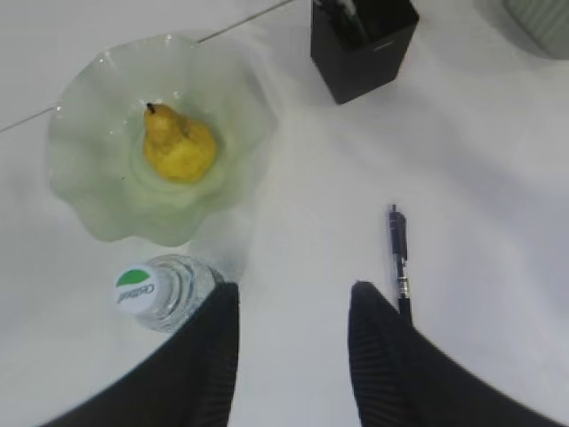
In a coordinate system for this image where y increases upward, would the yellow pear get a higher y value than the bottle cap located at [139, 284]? Yes.
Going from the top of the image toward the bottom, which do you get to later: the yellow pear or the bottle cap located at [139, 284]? The bottle cap.
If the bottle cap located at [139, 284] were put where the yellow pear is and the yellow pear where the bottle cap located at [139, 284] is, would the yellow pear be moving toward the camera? Yes.
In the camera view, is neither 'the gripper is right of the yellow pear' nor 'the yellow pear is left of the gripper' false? Yes.
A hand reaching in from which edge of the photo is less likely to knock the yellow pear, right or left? Right.
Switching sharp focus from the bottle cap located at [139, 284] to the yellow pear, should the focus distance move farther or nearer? Farther.
